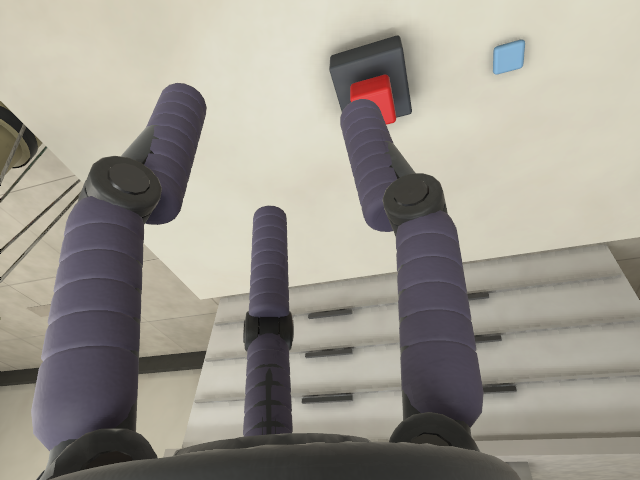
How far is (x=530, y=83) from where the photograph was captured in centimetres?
49.9

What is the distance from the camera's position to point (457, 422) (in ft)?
0.197

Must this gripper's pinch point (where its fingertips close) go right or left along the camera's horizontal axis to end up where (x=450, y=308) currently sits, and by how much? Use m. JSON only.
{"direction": "right", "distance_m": 0.040}

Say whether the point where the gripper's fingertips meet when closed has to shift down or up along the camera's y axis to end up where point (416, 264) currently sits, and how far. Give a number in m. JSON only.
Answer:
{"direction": "down", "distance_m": 0.028}

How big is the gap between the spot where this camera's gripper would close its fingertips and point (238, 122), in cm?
47.5

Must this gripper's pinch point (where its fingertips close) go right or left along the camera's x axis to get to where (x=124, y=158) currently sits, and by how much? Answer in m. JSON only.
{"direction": "left", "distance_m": 0.026}

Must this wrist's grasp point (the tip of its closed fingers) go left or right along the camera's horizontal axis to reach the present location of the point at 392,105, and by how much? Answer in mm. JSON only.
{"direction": "right", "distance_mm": 101}

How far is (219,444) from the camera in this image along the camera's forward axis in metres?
0.054

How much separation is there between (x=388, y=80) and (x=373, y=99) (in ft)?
0.098

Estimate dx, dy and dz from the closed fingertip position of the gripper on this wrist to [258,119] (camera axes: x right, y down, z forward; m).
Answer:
(-0.076, -0.156, 0.432)

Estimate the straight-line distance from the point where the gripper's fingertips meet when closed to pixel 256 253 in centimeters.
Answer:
3.2

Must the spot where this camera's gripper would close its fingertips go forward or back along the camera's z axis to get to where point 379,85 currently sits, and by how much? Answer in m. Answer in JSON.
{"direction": "forward", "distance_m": 0.308}

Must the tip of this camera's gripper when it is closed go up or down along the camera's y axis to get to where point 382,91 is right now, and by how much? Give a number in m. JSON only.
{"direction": "up", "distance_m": 0.146}

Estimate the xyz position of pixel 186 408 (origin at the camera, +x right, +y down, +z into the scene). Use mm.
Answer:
(-969, 1222, 2727)

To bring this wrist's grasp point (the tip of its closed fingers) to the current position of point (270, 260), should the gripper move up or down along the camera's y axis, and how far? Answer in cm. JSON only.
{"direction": "down", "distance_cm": 3.1}

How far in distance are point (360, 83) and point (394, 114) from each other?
55mm

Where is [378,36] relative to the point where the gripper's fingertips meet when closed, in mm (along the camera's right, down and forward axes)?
(88, -228, 337)

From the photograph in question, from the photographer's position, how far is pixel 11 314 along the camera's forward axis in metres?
2.640

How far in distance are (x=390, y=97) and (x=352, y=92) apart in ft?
0.149

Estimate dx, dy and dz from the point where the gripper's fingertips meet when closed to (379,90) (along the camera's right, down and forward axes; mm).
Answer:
(84, -148, 303)
